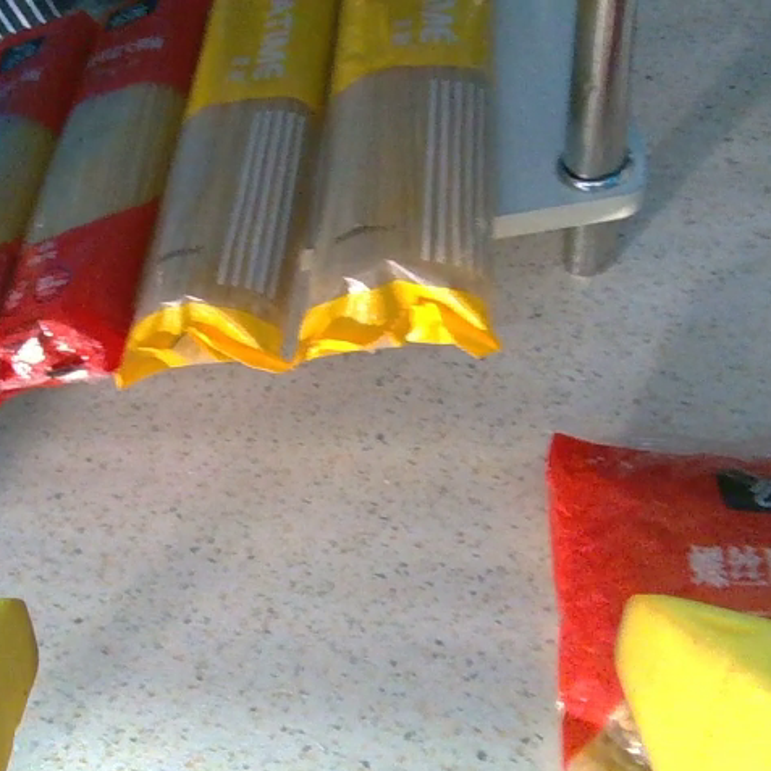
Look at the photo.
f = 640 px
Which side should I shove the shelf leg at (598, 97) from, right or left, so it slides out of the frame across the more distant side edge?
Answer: right
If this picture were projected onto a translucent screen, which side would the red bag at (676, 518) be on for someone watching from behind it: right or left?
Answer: left
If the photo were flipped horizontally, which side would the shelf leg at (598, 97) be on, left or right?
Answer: left
